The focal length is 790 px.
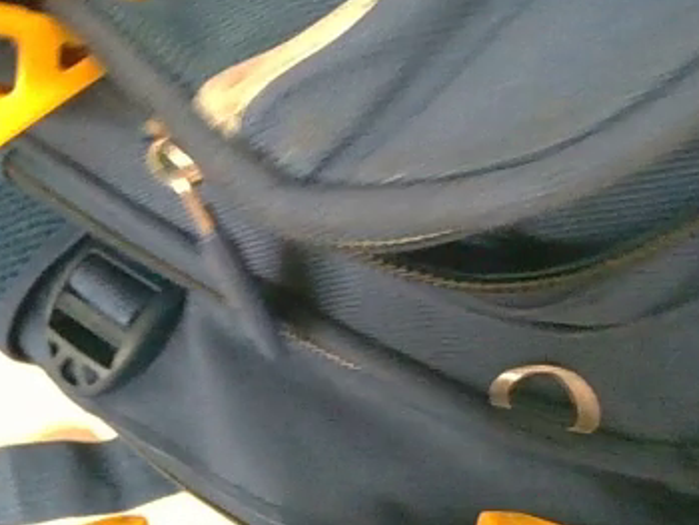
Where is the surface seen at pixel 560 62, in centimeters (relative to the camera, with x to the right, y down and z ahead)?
(2.4, -2.3, 9.1)

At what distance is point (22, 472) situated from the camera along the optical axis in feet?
0.791

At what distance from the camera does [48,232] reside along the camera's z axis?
0.633 feet

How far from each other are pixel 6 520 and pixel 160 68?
18.2 centimetres

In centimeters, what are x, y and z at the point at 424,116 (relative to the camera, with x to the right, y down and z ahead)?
(0.9, -1.8, 9.8)

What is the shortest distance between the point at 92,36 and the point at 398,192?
61mm

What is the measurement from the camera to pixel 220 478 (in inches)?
6.69

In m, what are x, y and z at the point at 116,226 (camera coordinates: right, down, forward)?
(-0.049, -0.008, 0.165)

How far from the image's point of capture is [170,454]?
179 millimetres

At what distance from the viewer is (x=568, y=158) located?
3.54 inches

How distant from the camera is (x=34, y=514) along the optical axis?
0.234 m

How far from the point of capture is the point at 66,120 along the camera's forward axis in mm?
156

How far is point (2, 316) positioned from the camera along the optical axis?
20.2cm

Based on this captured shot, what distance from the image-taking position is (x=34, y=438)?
0.244m

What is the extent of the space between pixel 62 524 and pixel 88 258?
0.296 feet
